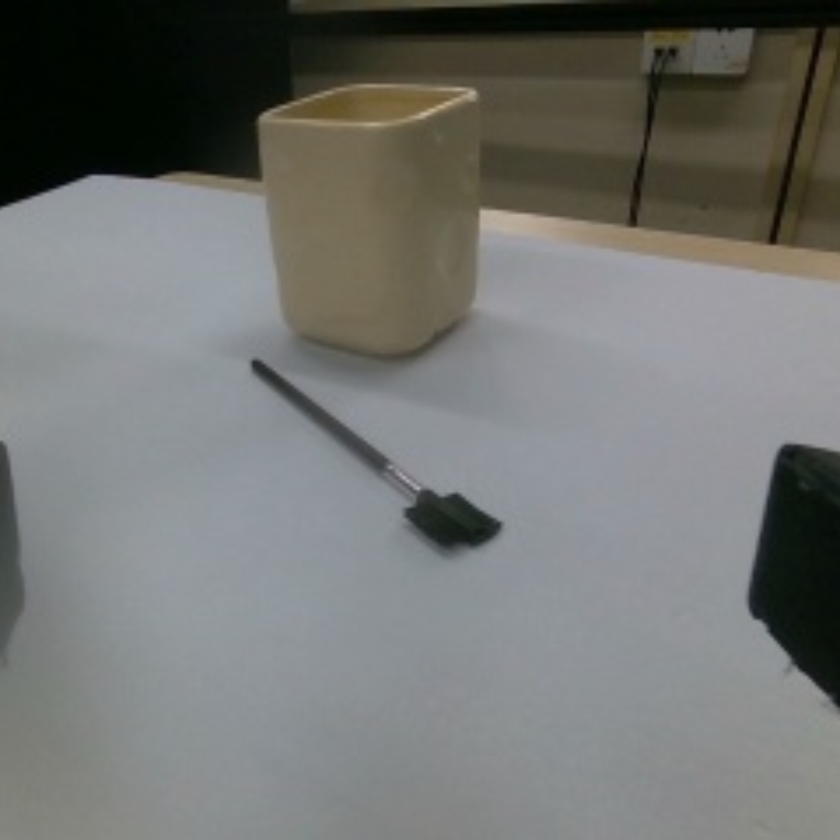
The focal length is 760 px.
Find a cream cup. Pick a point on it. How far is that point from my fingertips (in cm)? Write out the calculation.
Where the fingertips would meet: pixel (373, 461), depth ≈ 11.2 cm
Cream cup: pixel (372, 218), depth ≈ 32.2 cm
Ahead = object depth - fingertip depth = 32.2 - 11.2 = 21.0 cm
Right of the fingertips ≈ 1.6 cm
Down from the fingertips ≈ -9.0 cm
Straight-line distance = √(ahead² + right² + down²) = √(21.0² + 1.6² + (-9.0)²) = 22.9 cm
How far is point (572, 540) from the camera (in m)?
0.248
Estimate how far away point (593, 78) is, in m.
1.414
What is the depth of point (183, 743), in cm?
19.8
